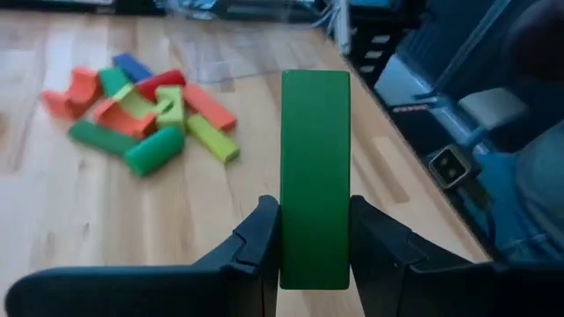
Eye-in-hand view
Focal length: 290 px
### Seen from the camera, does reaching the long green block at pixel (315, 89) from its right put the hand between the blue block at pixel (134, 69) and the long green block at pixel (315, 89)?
No

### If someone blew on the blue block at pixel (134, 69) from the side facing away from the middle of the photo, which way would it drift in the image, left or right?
Right

